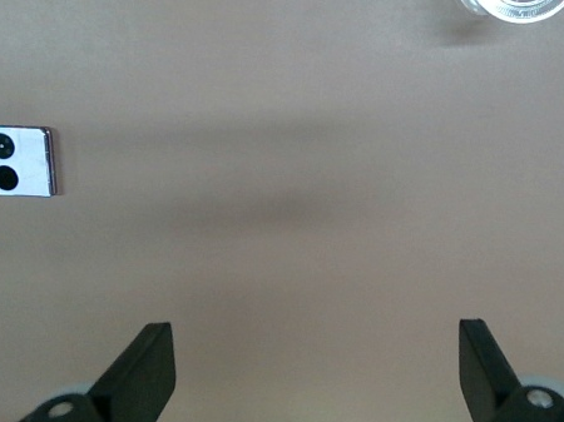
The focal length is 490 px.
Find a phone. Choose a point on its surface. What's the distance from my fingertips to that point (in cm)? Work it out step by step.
Where the fingertips would meet: pixel (317, 328), depth ≈ 16.4 cm
Phone: pixel (18, 150), depth ≈ 58.0 cm
Forward = object depth - fingertip depth = 58.0 - 16.4 = 41.6 cm
Right of the fingertips ≈ -38.8 cm
Down from the fingertips ≈ -6.1 cm
Straight-line distance = √(forward² + right² + down²) = √(41.6² + (-38.8)² + (-6.1)²) = 57.2 cm
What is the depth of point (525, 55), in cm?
55.0
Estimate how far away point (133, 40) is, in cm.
56.5
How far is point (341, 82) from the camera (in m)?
0.564
